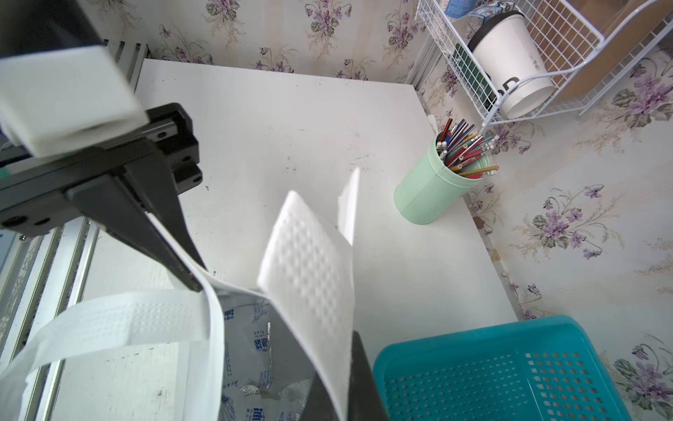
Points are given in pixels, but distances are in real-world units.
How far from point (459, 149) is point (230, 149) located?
43.9 centimetres

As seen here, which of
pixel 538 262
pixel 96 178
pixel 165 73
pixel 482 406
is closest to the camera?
pixel 96 178

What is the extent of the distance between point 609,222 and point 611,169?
7.7 centimetres

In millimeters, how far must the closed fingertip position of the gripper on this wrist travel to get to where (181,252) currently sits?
108

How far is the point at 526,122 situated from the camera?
0.479 metres

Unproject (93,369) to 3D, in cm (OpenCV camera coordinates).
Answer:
(-30.3, 18.4, 29.1)

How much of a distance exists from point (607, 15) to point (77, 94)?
1.574 ft

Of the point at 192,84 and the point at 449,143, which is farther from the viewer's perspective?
the point at 192,84

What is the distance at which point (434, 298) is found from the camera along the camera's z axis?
436 mm

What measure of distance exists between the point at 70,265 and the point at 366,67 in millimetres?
756

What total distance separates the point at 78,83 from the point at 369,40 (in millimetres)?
713

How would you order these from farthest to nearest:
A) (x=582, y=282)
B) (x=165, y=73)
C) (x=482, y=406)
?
(x=165, y=73) → (x=582, y=282) → (x=482, y=406)

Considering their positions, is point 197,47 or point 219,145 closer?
point 219,145

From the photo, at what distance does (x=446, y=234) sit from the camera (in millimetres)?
508

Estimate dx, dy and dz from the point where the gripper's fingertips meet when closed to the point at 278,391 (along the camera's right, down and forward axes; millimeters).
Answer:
(-79, 170, 210)

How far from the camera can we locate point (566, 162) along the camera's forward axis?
421mm

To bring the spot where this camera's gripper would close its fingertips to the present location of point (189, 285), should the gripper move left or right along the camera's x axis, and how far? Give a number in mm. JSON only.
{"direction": "left", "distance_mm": 93}

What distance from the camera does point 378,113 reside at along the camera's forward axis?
63.5cm

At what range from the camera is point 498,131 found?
1.751 ft

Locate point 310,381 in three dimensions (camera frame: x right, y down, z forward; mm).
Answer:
(-8, 47, 69)

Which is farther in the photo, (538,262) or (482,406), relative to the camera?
(538,262)

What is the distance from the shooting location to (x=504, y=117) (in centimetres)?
36.7

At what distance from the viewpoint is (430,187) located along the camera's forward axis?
41.2 centimetres

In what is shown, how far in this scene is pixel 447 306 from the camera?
1.428 feet

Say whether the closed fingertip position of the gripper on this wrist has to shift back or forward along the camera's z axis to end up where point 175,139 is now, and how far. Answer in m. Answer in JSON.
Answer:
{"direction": "forward", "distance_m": 0.070}

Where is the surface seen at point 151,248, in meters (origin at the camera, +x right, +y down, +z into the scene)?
(-0.107, 0.021, 0.134)

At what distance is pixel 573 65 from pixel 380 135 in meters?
0.356
